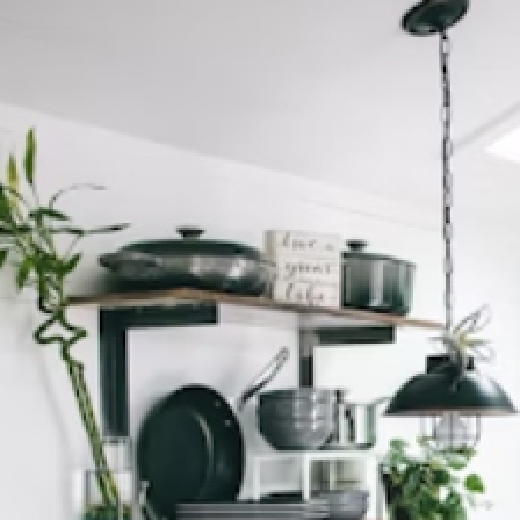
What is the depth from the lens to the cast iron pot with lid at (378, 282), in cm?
360.9
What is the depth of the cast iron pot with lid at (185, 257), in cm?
314.5
